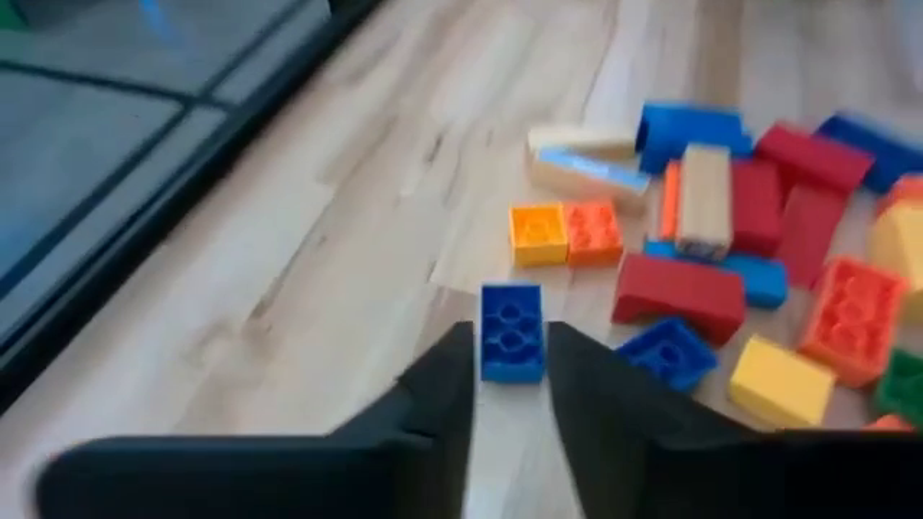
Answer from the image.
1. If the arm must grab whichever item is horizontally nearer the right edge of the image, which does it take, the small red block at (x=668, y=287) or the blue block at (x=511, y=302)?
the small red block
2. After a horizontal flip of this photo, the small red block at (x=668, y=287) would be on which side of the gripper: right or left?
left
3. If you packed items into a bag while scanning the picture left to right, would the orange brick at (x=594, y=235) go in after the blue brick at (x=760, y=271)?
no
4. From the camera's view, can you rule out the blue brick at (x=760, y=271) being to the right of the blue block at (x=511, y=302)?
no
